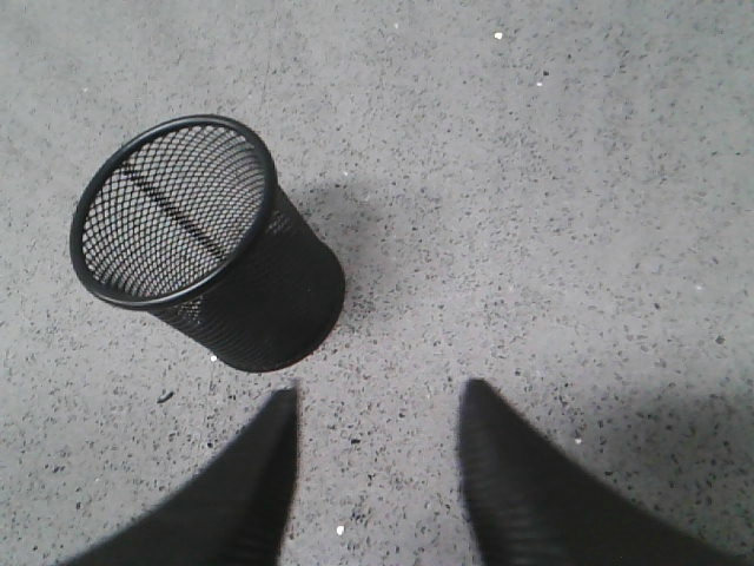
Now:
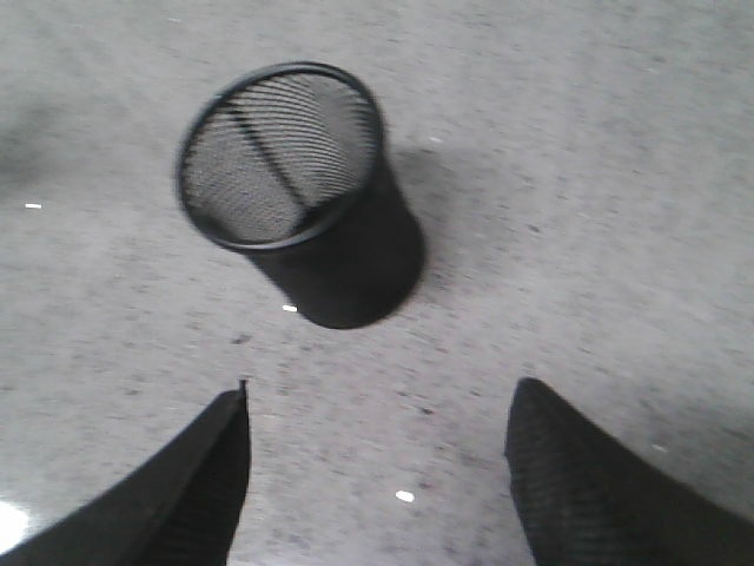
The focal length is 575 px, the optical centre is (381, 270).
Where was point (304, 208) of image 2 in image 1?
[218, 256]
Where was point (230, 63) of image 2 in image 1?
[142, 125]
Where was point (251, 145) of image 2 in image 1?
[153, 202]
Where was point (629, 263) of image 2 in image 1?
[535, 267]
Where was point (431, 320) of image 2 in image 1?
[354, 348]
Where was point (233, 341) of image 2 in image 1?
[158, 400]
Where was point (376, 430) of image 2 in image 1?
[307, 469]
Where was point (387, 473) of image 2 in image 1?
[320, 510]
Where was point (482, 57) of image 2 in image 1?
[381, 91]
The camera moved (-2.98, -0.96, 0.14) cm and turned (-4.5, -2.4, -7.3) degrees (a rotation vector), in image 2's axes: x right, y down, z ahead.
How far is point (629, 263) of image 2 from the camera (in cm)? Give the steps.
Same point in image 1: (535, 267)
Lens distortion: small
Without the rotation = (535, 267) rotated by (4.5, 2.4, 7.3) degrees = (563, 243)
Shift in x = 563 − 629 = -66 px
Pixels from centre = 563 − 381 = 182 px
Depth = (focal length × move right − pixels from centre × move ahead) ÷ shift = (575 × (-2.98) − 182 × 0.14) ÷ (-66) = (-1713.5 − 25.48) ÷ (-66) = -1738.98 ÷ (-66) = 26.3 cm
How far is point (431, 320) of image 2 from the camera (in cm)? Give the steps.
Same point in image 1: (354, 348)
Lens distortion: small
Without the rotation = (354, 348) rotated by (4.5, 2.4, 7.3) degrees = (371, 300)
Shift in x = 371 − 431 = -60 px
Pixels from centre = 371 − 381 = -10 px
Depth = (focal length × move right − pixels from centre × move ahead) ÷ shift = (575 × (-2.98) − (-10) × 0.14) ÷ (-60) = (-1713.5 − (-1.4)) ÷ (-60) = -1712.1 ÷ (-60) = 28.5 cm
